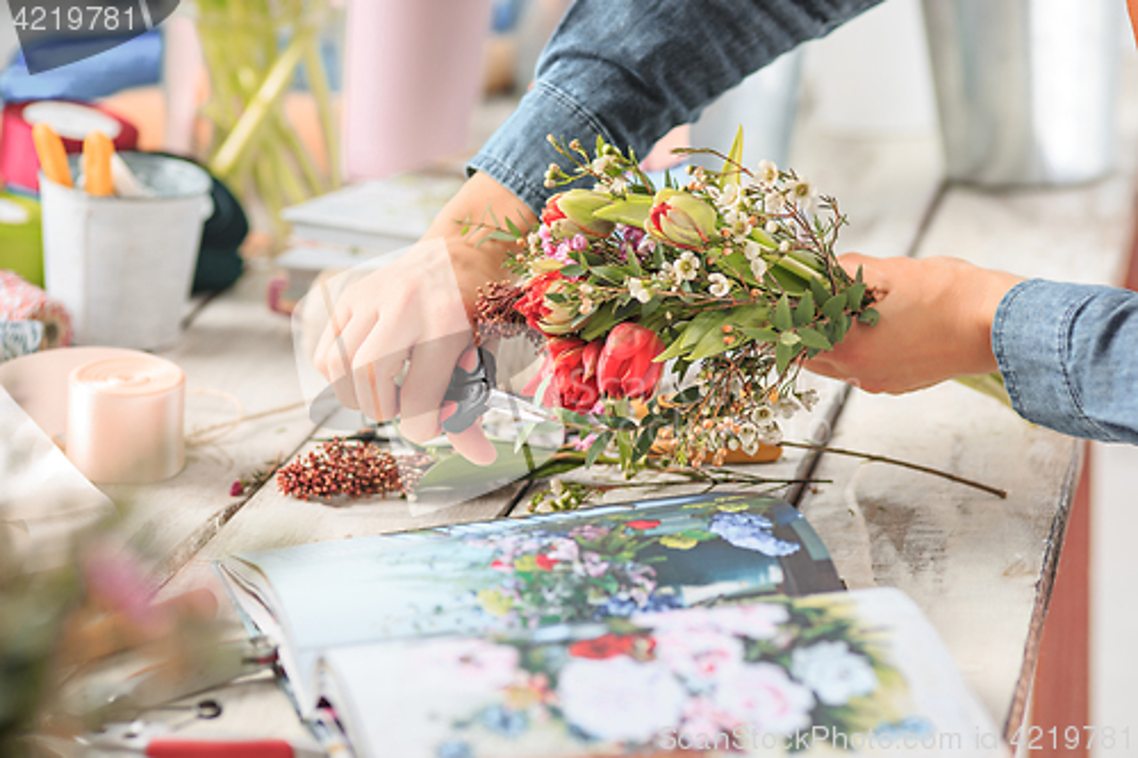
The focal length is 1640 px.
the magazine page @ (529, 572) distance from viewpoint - 79.8 cm
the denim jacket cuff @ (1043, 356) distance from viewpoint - 85.3 cm
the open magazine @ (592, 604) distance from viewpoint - 77.9 cm
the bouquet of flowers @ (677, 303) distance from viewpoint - 83.9 cm
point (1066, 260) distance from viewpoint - 134.9 cm
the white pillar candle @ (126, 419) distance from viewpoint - 92.2 cm
